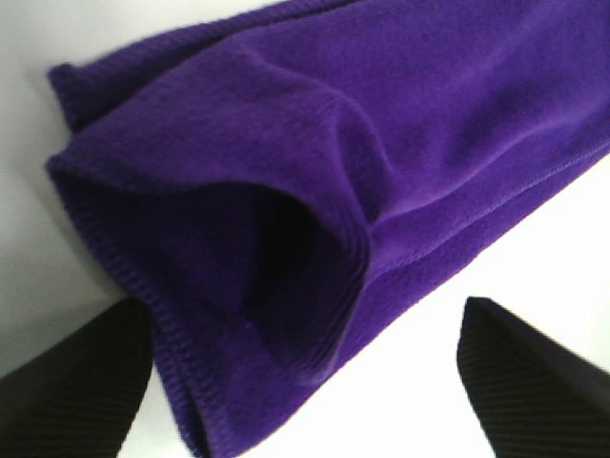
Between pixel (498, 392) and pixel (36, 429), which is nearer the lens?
pixel (36, 429)
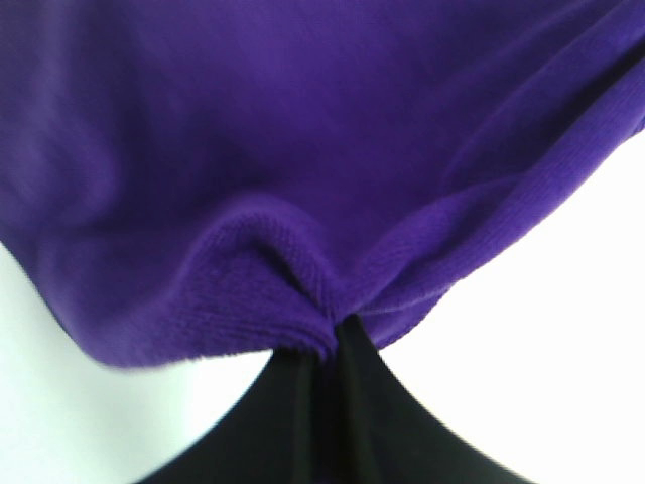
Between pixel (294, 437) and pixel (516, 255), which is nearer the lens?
pixel (294, 437)
